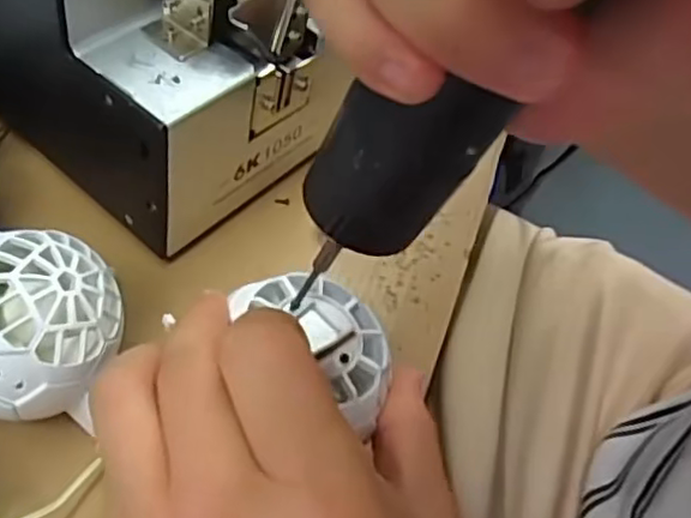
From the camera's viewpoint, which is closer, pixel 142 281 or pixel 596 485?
pixel 142 281

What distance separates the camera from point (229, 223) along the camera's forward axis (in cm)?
31.8

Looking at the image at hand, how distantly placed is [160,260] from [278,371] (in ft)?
0.472

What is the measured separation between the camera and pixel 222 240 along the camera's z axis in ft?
1.034

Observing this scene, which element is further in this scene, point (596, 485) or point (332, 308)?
point (596, 485)

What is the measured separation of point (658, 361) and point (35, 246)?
15.94 inches

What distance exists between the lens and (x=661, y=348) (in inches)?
19.58

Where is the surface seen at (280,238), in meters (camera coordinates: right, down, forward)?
(-0.032, -0.010, 0.333)

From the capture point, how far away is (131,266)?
289 mm

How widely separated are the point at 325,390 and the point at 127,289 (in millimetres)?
141

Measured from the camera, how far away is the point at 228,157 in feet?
0.948

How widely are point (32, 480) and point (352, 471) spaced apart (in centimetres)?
12.8

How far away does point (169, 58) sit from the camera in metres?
0.258

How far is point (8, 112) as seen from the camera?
1.049 ft

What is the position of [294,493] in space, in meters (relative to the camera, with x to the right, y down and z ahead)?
(-0.012, 0.051, 0.161)

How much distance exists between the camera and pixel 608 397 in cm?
48.0

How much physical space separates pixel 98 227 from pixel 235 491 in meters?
0.170

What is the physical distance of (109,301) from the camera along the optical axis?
9.15 inches

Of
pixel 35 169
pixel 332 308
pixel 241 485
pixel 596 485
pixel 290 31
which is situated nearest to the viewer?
pixel 241 485

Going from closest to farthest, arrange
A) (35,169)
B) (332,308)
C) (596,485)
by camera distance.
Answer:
(332,308), (35,169), (596,485)

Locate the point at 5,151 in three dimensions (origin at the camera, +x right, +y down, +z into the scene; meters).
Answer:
(-0.162, -0.051, 0.315)

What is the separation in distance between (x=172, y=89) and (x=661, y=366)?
0.375 meters
